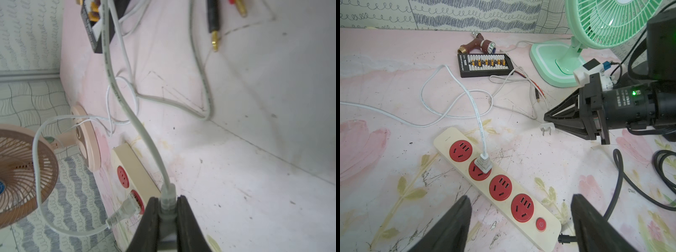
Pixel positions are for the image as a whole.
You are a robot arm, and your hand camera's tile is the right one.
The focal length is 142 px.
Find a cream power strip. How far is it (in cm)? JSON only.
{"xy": [543, 234], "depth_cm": 21.2}
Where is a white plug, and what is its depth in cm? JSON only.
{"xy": [483, 164], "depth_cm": 21.8}
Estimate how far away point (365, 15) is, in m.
0.379
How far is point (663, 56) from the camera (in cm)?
15.3
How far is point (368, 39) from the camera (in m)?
0.359
